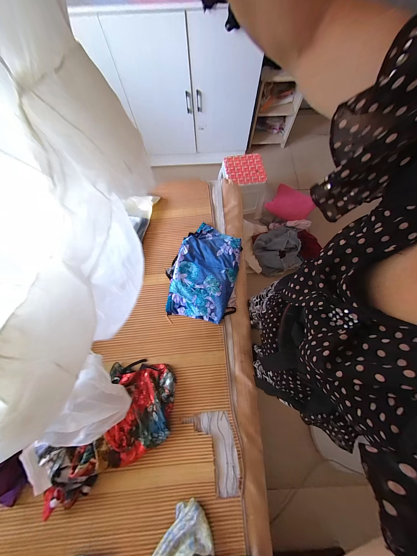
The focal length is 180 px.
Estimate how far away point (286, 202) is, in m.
1.216
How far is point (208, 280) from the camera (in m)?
0.674
